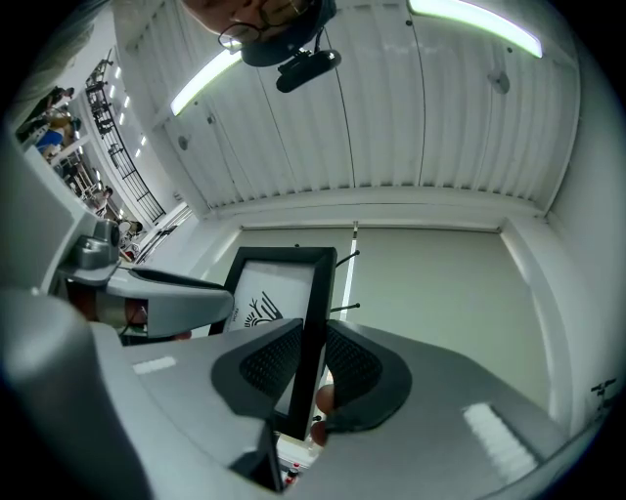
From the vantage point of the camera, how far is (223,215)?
220.7 cm

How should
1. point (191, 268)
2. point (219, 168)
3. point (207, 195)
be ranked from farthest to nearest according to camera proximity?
point (207, 195) → point (219, 168) → point (191, 268)

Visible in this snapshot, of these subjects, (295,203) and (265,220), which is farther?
(265,220)

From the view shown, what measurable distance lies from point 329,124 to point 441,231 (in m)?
1.479

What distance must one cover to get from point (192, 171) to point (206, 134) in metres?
0.860

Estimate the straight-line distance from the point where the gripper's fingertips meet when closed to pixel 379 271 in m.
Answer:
1.123

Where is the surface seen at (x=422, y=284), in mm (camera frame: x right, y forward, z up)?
(793, 910, -279)

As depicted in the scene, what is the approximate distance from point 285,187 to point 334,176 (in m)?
0.640

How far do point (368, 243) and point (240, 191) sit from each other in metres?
1.924

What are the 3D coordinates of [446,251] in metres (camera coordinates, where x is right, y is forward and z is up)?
(1.153, 1.014, -0.044)

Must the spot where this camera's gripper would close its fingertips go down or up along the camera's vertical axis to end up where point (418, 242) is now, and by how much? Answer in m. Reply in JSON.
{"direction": "up", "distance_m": 0.087}

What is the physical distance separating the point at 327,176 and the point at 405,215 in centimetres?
91.4

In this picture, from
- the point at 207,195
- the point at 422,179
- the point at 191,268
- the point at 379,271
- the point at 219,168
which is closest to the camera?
the point at 379,271

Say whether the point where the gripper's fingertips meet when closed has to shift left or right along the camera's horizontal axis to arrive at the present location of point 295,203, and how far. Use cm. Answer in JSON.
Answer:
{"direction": "left", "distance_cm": 19.7}

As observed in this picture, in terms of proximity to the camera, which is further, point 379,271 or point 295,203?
point 295,203

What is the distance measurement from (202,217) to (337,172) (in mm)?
2593

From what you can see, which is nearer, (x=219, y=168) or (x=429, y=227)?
(x=429, y=227)

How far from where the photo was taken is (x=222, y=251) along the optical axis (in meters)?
1.824

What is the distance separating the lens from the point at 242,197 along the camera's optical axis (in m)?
2.081

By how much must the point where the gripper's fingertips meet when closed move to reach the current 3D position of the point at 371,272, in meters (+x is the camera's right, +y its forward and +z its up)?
(0.464, 0.997, -0.157)

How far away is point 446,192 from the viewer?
112.5 cm

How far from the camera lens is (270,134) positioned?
1.300 m

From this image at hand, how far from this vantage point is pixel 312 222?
5.403 ft

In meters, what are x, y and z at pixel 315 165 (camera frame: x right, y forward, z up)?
(0.024, 1.463, 0.873)

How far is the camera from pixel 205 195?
225.4cm

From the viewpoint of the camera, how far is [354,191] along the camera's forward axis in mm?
1492

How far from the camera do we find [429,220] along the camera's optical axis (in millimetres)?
1190
